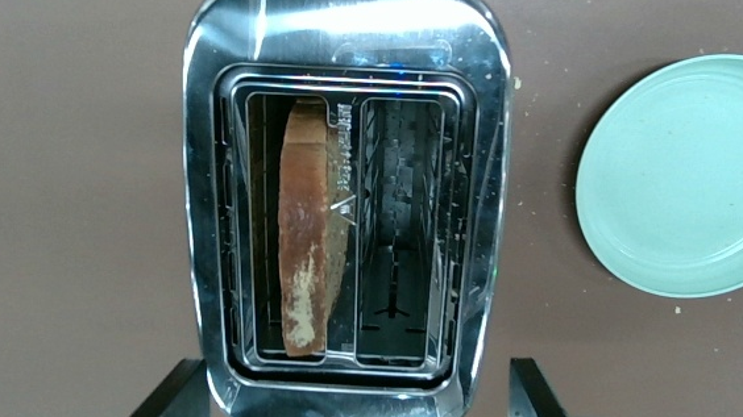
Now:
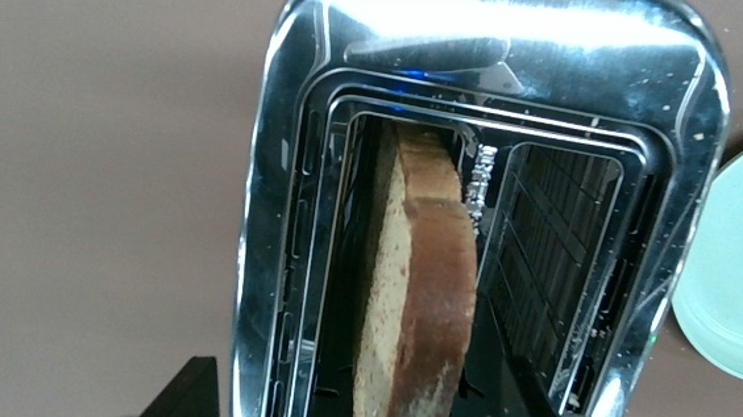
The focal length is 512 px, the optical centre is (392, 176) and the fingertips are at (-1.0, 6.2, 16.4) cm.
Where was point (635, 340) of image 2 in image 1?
[482, 234]
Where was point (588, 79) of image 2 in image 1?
[401, 47]
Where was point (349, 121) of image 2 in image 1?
[246, 100]
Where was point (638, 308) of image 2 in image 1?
[478, 210]
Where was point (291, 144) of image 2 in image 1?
[209, 122]
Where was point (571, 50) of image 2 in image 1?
[385, 29]
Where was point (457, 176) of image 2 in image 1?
[325, 128]
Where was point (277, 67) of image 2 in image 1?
[191, 70]
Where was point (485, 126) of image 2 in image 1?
[344, 91]
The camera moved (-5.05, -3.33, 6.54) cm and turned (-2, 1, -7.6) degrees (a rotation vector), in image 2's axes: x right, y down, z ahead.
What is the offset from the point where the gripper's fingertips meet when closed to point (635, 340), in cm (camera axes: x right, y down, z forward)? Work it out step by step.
Match in image 1: (482, 234)
Lens distortion: small
Without the rotation = (482, 234) rotated by (2, -1, 7.6) degrees = (465, 227)
Shift in x = 465 - 635 = -170 px
Pixels from centre = 465 - 392 = 73 px
Depth = (focal length * move right - pixels from centre * move ahead) / shift = (512 * (-5.05) - 73 * 6.54) / (-170) = (-2585.6 - 477.42) / (-170) = -3063.02 / (-170) = 18.0 cm
Right of the camera = (x - centre x) * depth / focal length = (635 - 392) * 18.0 / 512 = 8.5 cm
Down from the camera = (y - centre y) * depth / focal length = (340 - 176) * 18.0 / 512 = 5.8 cm
Offset = (right, down, depth) - fingertips = (8.5, 5.8, 18.0) - (-1.0, 6.2, 16.4) = (9.5, -0.4, 1.6) cm
If I closed now, would that point be between the fingertips? no
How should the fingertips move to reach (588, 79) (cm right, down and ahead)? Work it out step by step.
Match in image 1: (401, 47)
Lens distortion: small
Without the rotation = (401, 47) rotated by (2, -1, 7.6) degrees = (410, 30)
Shift in x = 410 - 588 = -178 px
Pixels from centre = 410 - 392 = 18 px
Depth = (focal length * move right - pixels from centre * move ahead) / shift = (512 * (-5.05) - 18 * 6.54) / (-178) = (-2585.6 - 117.72) / (-178) = -2703.32 / (-178) = 15.2 cm
Right of the camera = (x - centre x) * depth / focal length = (588 - 392) * 15.2 / 512 = 5.8 cm
Down from the camera = (y - centre y) * depth / focal length = (79 - 176) * 15.2 / 512 = -2.9 cm
Offset = (right, down, depth) - fingertips = (5.8, -2.9, 15.2) - (-1.0, 6.2, 16.4) = (6.8, -9.1, -1.2) cm
If I closed now, would that point be between the fingertips? no
